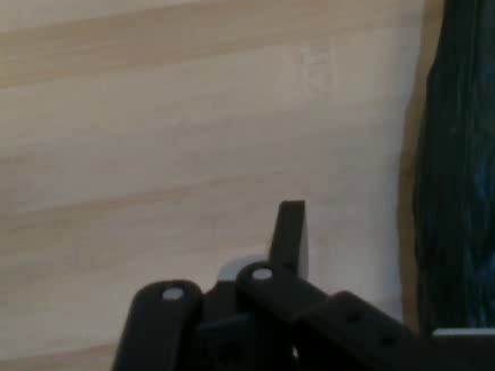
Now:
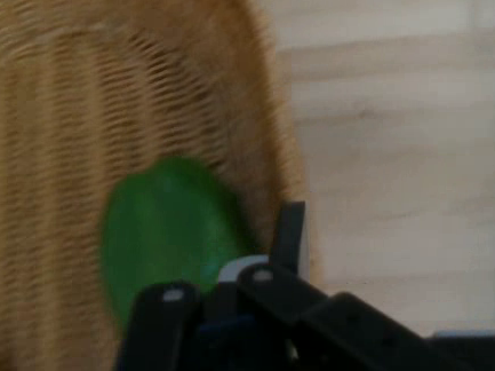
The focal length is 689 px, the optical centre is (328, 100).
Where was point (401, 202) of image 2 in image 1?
out of view
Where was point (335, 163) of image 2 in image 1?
out of view
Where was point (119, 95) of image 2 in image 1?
out of view
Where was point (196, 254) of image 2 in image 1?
out of view
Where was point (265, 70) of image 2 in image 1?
out of view
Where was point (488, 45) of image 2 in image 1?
hidden
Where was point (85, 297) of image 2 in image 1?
out of view
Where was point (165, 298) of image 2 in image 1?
on the gripper
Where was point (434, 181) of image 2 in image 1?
out of view
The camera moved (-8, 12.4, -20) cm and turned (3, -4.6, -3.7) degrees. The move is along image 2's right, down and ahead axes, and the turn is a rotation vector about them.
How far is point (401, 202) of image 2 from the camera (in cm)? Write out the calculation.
In image 1: out of view, so can't triangulate
Estimated depth ≈ 38.4 cm
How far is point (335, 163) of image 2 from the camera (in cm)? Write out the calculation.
In image 1: out of view, so can't triangulate
Estimated depth ≈ 39.8 cm
